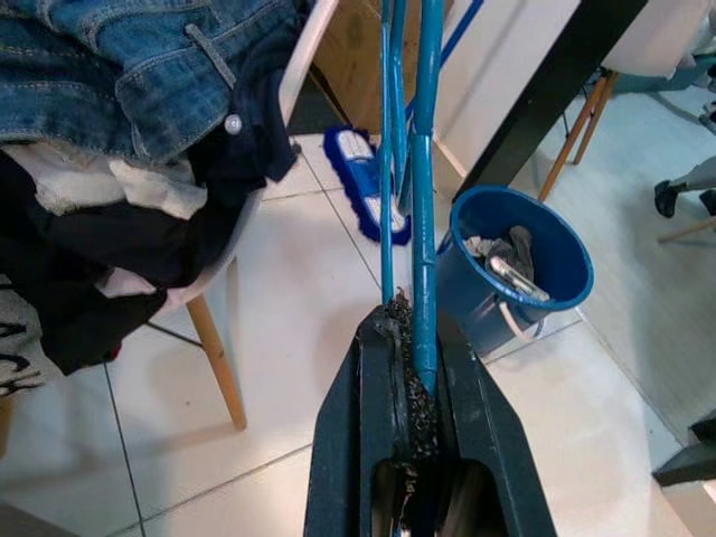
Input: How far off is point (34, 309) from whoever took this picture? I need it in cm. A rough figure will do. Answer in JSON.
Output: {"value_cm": 34}
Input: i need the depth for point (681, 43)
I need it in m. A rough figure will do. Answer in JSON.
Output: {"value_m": 1.09}
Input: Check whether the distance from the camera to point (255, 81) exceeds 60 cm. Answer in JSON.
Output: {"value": false}
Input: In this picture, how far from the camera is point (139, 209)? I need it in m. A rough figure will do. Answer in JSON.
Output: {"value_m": 0.32}
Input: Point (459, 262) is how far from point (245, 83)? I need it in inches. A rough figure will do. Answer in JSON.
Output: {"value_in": 24}
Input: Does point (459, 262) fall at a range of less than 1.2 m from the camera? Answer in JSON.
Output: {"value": true}
